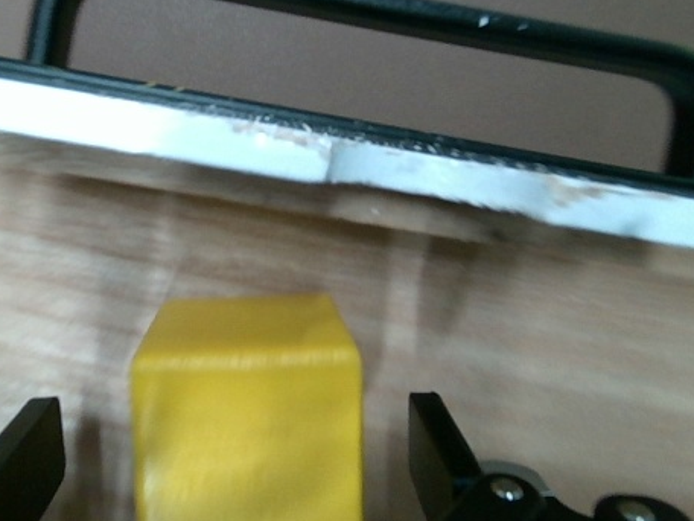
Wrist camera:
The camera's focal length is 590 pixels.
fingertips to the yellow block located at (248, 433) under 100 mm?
yes
